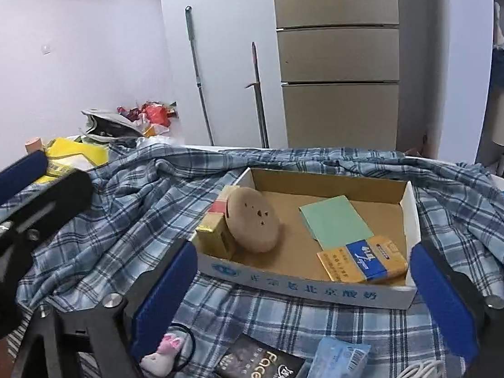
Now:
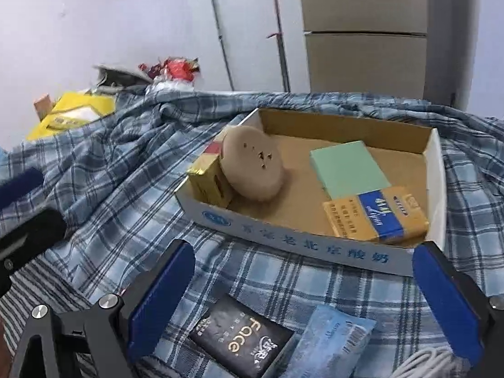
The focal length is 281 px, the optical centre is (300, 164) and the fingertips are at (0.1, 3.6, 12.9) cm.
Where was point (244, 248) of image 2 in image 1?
[250, 295]
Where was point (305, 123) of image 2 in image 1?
[293, 180]
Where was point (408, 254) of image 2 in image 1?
[392, 290]
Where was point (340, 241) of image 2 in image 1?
[335, 284]
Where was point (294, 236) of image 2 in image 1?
[296, 283]
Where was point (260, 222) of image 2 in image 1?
[266, 272]
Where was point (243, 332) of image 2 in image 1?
[263, 363]
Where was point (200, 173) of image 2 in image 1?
[209, 231]
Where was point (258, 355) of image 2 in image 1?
out of view
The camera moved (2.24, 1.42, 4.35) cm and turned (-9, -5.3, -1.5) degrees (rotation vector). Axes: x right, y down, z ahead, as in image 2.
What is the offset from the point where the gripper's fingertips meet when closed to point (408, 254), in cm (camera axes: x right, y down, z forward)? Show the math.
Same point in image 1: (392, 290)
Lens distortion: too large to triangulate
Depth ≈ 18.4 cm
Right of the camera ≈ 7.7 cm
Down from the camera ≈ 6.5 cm
Offset = (right, down, depth) − fingertips = (7.7, 6.5, 18.4) − (0.1, 3.6, 12.9) = (7.6, 2.9, 5.5) cm
If I closed now, would that point be between the fingertips? no
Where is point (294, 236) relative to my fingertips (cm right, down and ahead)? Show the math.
Same point in image 1: (296, 283)
Lens distortion: small
Without the rotation = (296, 283) rotated by (9, 5.3, 1.5) degrees = (319, 234)
Parallax in x = 319 − 294 = 25 px
Pixels from centre = 319 − 300 = 19 px
Depth = (focal length × move right − pixels from centre × move ahead) ÷ parallax = (281 × 2.24 − 19 × 4.35) ÷ 25 = (629.44 − 82.65) ÷ 25 = 546.79 ÷ 25 = 21.9 cm
Right of the camera ≈ -0.5 cm
Down from the camera ≈ 5.8 cm
Offset = (right, down, depth) − fingertips = (-0.5, 5.8, 21.9) − (0.1, 3.6, 12.9) = (-0.6, 2.2, 9.0) cm
If I closed now, would that point be between the fingertips? no
